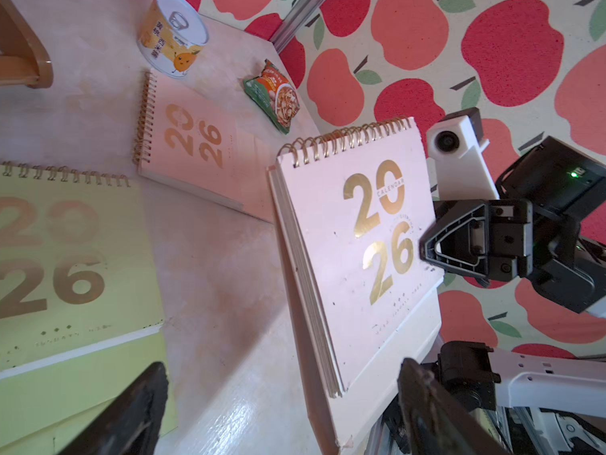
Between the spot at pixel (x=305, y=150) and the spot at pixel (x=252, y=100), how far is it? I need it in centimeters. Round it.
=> Roughly 43 cm.
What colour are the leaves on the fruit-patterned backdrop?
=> The leaves are green.
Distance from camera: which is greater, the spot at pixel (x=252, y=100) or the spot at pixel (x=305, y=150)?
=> The spot at pixel (x=252, y=100).
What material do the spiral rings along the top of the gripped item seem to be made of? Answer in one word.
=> Metal
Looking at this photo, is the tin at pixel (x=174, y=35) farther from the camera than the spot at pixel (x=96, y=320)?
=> Yes.
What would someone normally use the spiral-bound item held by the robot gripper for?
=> Keeping track of dates
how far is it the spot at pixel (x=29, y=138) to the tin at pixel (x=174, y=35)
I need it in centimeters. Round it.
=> Roughly 20 cm.
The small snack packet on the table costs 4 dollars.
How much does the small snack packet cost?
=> The small snack packet costs 4 dollars.
